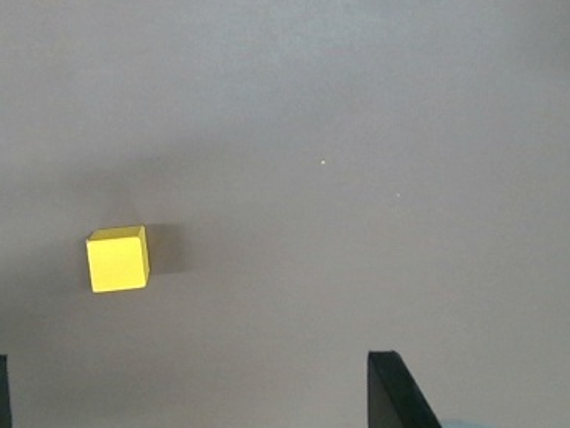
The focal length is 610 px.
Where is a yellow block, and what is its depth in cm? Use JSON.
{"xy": [118, 250], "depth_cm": 56.1}
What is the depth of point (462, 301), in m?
0.61
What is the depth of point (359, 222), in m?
0.60
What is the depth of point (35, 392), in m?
0.62
